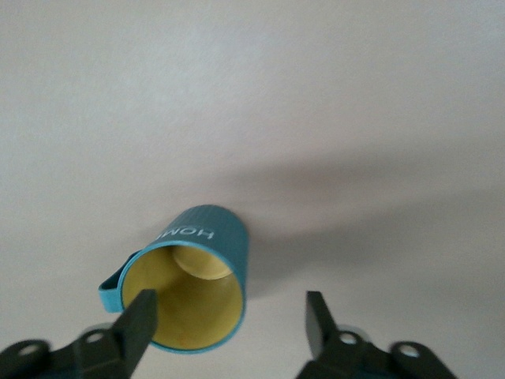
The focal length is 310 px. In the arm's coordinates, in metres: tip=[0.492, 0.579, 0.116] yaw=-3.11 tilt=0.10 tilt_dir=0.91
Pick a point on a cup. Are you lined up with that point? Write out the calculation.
Cup: pixel (193, 264)
Spot straight below the gripper: (241, 268)
Error right in the image ≈ -0.051 m
Error up in the image ≈ -0.030 m
Image right, in the arm's axes = (cos(yaw), sin(yaw)) = (cos(-3.11), sin(-3.11)) = (-1.000, -0.032)
Image up, in the arm's axes = (-sin(yaw), cos(yaw)) = (0.032, -1.000)
Move = error right × image right + error up × image up = -0.051 × (-1.000, -0.032) + (-0.030) × (0.032, -1.000) = (0.050, 0.032) m
New position = tip + move = (0.492, 0.579) + (0.050, 0.032) = (0.542, 0.611) m
Distance to move = √(0.050² + 0.032²) = 0.059 m
Lined up (within 0.02 m)? 0.059 ≥ 0.02, so no
